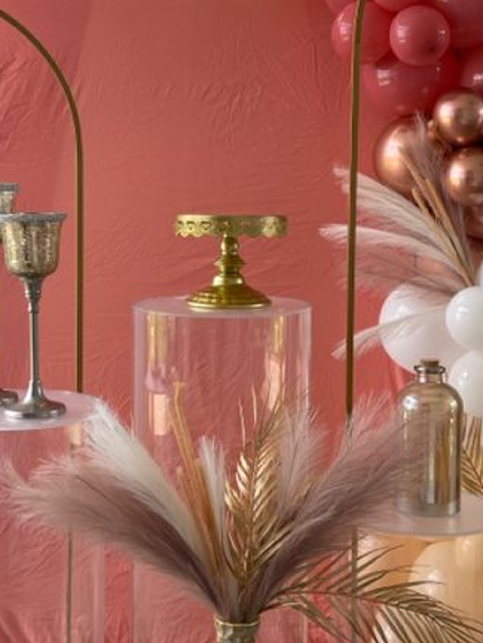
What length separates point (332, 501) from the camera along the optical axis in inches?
70.0

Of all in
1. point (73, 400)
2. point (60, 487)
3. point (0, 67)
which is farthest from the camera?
point (0, 67)

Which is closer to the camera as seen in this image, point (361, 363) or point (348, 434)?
point (348, 434)

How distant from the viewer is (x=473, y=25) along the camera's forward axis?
2.47m

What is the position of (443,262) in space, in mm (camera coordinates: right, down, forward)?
(429, -127, 2551)

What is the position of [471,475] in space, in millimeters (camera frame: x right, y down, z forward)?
(459, 306, 2422)

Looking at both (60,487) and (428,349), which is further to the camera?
(428,349)

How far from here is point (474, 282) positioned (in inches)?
99.7

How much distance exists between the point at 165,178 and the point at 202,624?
104cm

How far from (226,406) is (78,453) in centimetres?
39

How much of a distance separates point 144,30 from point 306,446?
1.34m

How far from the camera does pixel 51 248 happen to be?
81.7 inches

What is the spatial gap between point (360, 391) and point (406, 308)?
390 mm

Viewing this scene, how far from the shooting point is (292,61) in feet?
9.19

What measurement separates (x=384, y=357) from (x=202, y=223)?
85 cm

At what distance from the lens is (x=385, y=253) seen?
2618mm

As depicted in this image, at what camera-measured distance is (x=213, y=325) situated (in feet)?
7.33

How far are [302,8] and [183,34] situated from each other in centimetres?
29

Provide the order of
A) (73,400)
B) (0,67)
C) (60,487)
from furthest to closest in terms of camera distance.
(0,67)
(73,400)
(60,487)

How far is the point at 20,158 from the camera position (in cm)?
279

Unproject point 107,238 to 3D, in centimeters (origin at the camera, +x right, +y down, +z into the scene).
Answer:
(-32, -20, 282)

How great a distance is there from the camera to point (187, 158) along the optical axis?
2817mm
